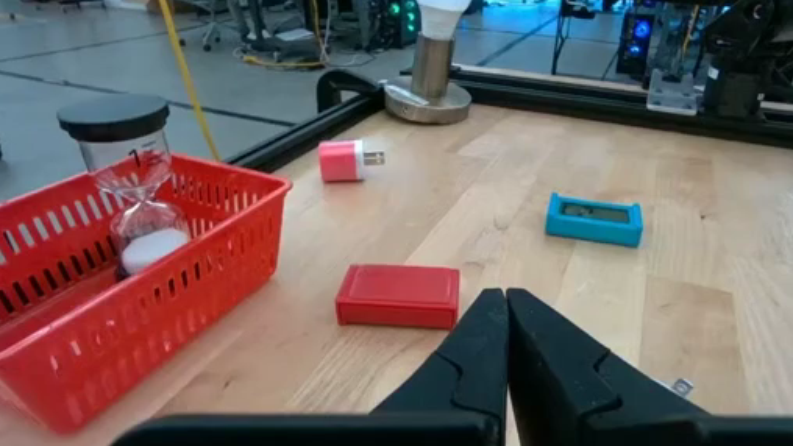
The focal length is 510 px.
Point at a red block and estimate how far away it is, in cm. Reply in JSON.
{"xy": [398, 293], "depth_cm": 25.5}
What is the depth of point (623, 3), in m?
0.899
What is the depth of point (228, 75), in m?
3.475
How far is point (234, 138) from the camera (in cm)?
252.8
